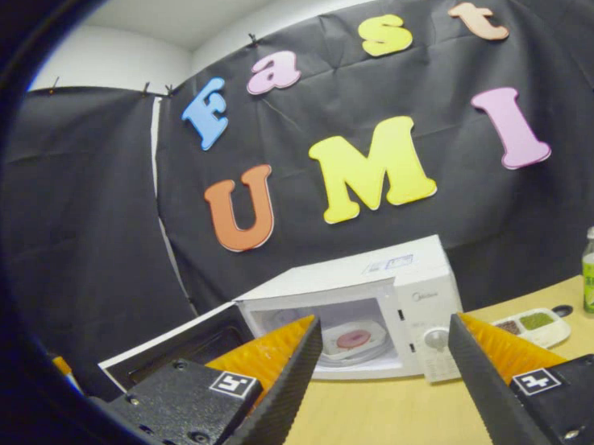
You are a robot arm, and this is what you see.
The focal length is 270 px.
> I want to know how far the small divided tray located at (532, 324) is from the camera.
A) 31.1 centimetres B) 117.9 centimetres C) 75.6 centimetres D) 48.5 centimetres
A)
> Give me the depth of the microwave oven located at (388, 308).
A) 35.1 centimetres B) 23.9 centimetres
A)
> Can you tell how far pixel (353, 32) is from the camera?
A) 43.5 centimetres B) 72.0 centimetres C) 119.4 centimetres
B)
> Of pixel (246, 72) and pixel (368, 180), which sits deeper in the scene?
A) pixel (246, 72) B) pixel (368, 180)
A)
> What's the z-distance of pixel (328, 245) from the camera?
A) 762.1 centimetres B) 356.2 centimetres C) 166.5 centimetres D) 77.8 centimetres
D)
